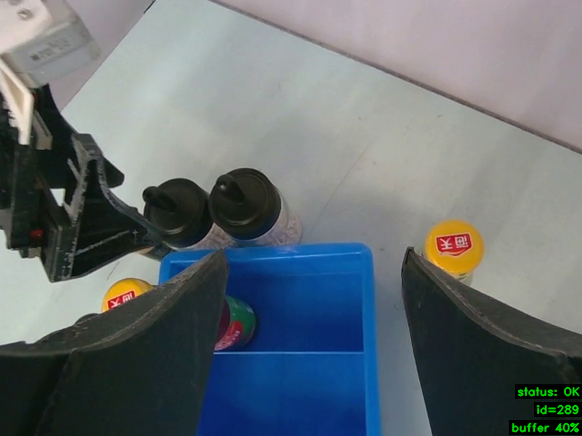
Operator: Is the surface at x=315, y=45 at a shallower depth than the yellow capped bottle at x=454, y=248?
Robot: no
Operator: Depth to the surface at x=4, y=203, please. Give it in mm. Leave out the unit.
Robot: 247
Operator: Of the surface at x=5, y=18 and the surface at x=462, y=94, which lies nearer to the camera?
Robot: surface at x=5, y=18
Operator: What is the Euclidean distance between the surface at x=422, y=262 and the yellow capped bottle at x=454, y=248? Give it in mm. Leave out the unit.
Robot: 105
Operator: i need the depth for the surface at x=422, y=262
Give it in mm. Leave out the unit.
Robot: 123
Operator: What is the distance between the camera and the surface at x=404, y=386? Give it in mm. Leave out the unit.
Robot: 368
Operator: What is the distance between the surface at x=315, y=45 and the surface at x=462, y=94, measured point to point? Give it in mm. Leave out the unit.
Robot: 205
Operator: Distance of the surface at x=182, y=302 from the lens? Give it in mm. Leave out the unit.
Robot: 100
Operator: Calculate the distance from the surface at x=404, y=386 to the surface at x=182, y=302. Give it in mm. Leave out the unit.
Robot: 332
